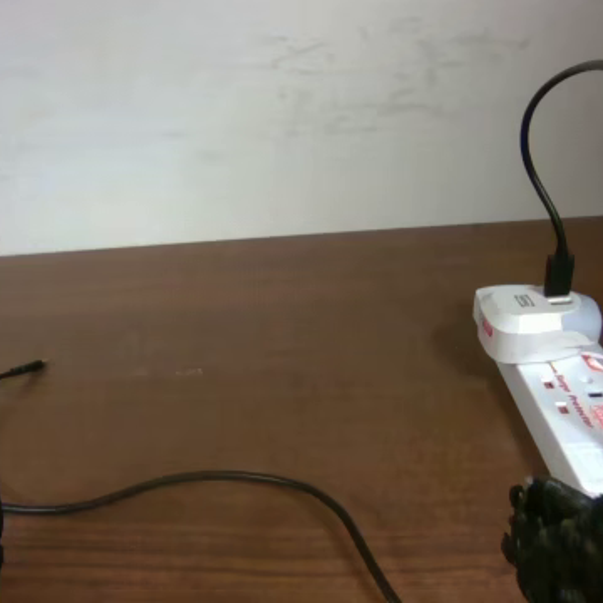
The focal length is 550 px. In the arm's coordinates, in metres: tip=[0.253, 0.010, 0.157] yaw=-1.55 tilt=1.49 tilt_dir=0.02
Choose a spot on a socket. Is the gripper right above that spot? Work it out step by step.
Socket: at (588, 411)
Where the gripper would land: below the picture
Offset right in the picture ≈ 0.169 m
Offset up in the picture ≈ 0.170 m
Picture right, in the arm's axes = (cos(yaw), sin(yaw)) = (cos(-1.55), sin(-1.55)) = (0.021, -1.000)
Picture up, in the arm's axes = (-sin(yaw), cos(yaw)) = (1.000, 0.021)
Move = offset right × picture right + offset up × picture up = 0.169 × (0.021, -1.000) + 0.170 × (1.000, 0.021) = (0.174, -0.165) m
Target = tip + move = (0.253, 0.010) + (0.174, -0.165) = (0.427, -0.155) m
Length of the move = √(0.174² + (-0.165)²) = 0.240 m
Lined up (within 0.02 m)? 0.240 ≥ 0.02, so no
